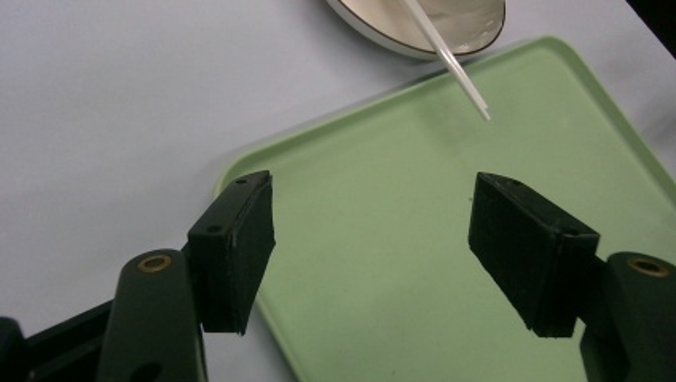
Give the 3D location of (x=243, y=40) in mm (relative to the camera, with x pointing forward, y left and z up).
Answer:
(228, 62, 99)

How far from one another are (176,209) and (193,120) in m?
0.054

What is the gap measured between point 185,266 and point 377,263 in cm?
14.5

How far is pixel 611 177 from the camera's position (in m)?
0.307

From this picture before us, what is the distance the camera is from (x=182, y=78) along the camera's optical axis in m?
0.205

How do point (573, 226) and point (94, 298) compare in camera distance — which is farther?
point (94, 298)

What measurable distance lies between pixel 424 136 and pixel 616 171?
204 millimetres

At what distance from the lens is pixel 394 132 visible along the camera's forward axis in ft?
0.782

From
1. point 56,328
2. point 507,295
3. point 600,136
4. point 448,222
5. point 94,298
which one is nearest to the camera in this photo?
point 56,328

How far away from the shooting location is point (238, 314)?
7.4 centimetres

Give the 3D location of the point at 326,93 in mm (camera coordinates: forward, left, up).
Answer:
(235, 7, 66)

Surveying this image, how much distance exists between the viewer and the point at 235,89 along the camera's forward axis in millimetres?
213

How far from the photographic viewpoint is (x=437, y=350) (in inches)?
7.64

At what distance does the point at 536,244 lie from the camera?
7.6 centimetres

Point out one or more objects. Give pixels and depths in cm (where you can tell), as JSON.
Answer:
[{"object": "saucer", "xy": [375, 26]}, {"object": "white chopstick", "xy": [450, 59], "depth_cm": 23.3}]

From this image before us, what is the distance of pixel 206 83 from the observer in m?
0.208

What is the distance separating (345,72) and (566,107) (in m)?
0.222

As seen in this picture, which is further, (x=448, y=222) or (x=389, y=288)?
(x=448, y=222)
